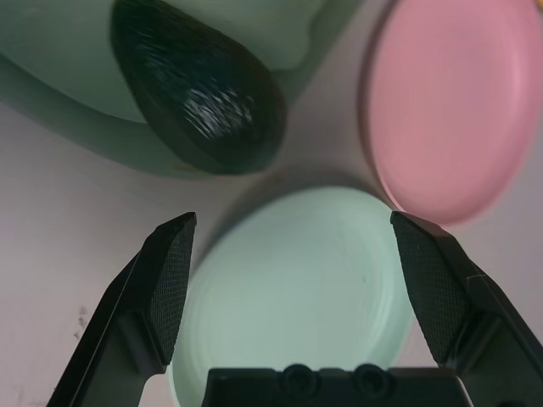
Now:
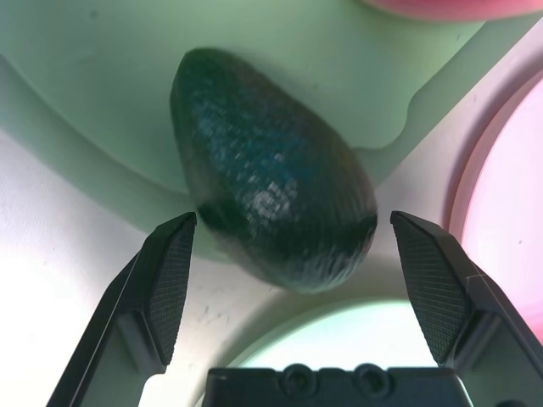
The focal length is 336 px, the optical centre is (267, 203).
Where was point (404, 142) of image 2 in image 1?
[311, 58]
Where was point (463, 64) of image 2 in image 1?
out of view
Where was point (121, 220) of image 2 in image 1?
[94, 154]
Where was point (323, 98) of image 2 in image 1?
[238, 30]
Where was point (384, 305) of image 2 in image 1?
[321, 192]
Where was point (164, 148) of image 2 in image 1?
[116, 89]
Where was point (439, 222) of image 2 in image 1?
[354, 122]
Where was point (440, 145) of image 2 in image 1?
[342, 58]
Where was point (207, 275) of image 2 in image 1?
[174, 191]
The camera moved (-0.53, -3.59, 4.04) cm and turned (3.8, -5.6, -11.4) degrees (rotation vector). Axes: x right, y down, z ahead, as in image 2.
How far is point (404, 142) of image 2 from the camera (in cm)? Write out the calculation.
Same point in image 1: (311, 58)
Lens distortion: small
With the camera's turn undone = (311, 58) rotated by (-3.8, 5.6, 11.4) degrees = (369, 95)
Disparity in y = 95 − 142 = -47 px
Pixels from centre = 95 − 203 = -108 px
Depth = (focal length × move down − pixels from centre × move ahead) ÷ disparity = (336 × (-3.59) − (-108) × 4.04) ÷ (-47) = (-1206.24 − (-436.32)) ÷ (-47) = -769.92 ÷ (-47) = 16.4 cm
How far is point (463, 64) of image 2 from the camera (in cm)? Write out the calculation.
Same point in image 1: out of view, so can't triangulate
Estimated depth ≈ 16.7 cm
